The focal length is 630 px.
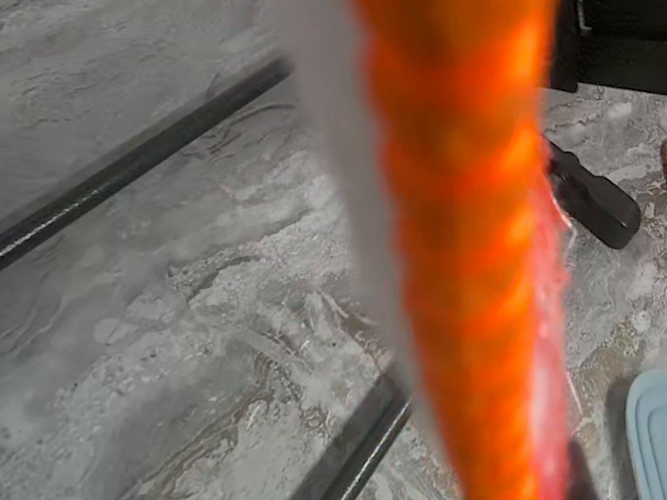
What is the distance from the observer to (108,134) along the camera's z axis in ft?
1.32

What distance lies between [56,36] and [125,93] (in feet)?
0.17

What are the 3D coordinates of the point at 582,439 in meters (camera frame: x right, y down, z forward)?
(0.141, 0.103, 0.359)

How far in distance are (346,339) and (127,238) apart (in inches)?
4.76

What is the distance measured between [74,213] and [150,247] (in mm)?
37

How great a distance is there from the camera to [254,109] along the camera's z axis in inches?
16.73

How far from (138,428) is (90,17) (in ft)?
0.78

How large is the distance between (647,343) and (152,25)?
375mm

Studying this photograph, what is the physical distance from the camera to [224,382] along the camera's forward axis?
1.153 feet

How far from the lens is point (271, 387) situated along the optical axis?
13.88 inches

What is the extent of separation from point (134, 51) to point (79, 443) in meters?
0.21

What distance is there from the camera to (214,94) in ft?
1.40

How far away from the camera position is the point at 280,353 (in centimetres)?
36.1

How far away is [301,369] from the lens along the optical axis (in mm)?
358

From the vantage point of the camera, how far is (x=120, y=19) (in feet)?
1.44

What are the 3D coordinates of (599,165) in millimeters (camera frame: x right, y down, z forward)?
(205, -58, 461)

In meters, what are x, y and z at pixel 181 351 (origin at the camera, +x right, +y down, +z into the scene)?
(-0.066, 0.042, 0.356)

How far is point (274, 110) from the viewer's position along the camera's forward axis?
42.8 centimetres
